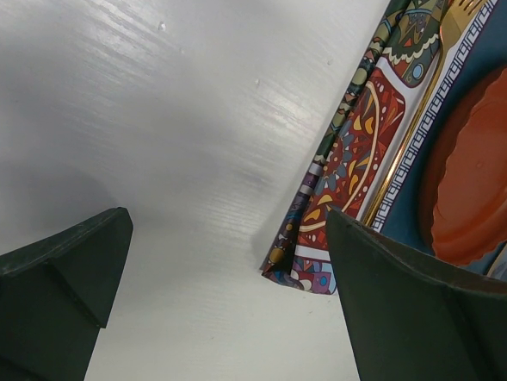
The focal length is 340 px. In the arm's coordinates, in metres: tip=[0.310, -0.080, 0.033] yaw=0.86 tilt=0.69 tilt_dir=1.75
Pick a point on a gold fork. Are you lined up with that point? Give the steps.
Gold fork: pixel (454, 15)
Spot straight below the gripper: (205, 192)
Offset right in the image: about 0.162 m
Offset up in the image: about 0.088 m
Image right, in the arm's axes = (cos(yaw), sin(yaw)) = (cos(0.86), sin(0.86)) = (0.652, 0.758)
Image up, in the arm's axes = (-sin(yaw), cos(yaw)) = (-0.758, 0.652)
Move = offset right * image right + offset up * image up = 0.162 * (0.652, 0.758) + 0.088 * (-0.758, 0.652) = (0.039, 0.180) m
Goal = tip + move = (0.310, -0.080) + (0.039, 0.180) = (0.349, 0.100) m
Length of the move = sqrt(0.039^2 + 0.180^2) = 0.184 m
Lined up (within 0.02 m)? 0.184 >= 0.02, so no
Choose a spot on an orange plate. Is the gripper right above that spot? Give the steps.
Orange plate: pixel (463, 204)
Spot straight below the gripper: (205, 192)
Offset right in the image: about 0.235 m
Offset up in the image: about -0.057 m
Image right, in the arm's axes = (cos(yaw), sin(yaw)) = (cos(0.86), sin(0.86)) = (0.652, 0.758)
Image up, in the arm's axes = (-sin(yaw), cos(yaw)) = (-0.758, 0.652)
Move = offset right * image right + offset up * image up = 0.235 * (0.652, 0.758) + (-0.057) * (-0.758, 0.652) = (0.196, 0.141) m
Goal = tip + move = (0.310, -0.080) + (0.196, 0.141) = (0.506, 0.061) m
Length of the move = sqrt(0.196^2 + 0.141^2) = 0.241 m
Lined up (within 0.02 m)? 0.241 >= 0.02, so no
